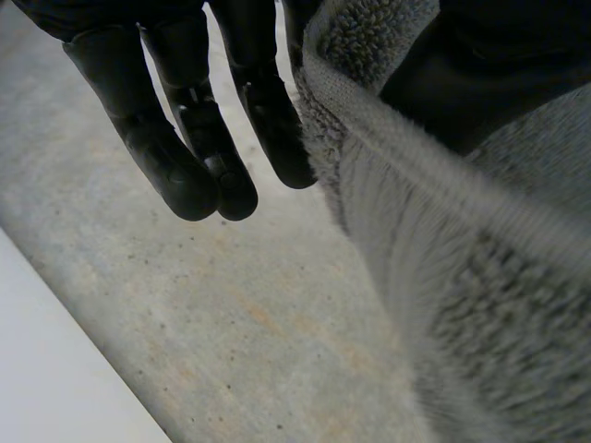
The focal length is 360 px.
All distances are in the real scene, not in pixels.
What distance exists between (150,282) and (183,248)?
7.4cm

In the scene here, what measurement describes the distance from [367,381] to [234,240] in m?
0.278

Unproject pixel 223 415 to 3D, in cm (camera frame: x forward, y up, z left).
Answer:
(49.8, -26.5, 10.1)

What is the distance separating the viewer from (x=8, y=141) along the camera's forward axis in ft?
2.267

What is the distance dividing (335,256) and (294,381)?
0.184m

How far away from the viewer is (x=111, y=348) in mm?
552

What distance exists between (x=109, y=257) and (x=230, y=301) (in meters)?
0.225

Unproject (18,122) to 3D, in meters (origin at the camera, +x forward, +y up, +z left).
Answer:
(0.699, 0.199, 0.540)

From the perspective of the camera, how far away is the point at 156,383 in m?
0.526

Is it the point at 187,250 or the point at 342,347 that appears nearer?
the point at 342,347

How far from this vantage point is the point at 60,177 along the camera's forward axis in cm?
65.0

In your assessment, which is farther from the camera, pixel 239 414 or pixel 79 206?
pixel 79 206

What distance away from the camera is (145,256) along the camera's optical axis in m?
0.583

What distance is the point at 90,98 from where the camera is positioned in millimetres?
685

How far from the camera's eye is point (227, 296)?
54.3 centimetres

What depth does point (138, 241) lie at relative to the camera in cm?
59.2

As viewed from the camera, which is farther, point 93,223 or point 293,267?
point 93,223

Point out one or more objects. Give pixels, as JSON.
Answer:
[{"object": "towel", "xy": [443, 278]}]
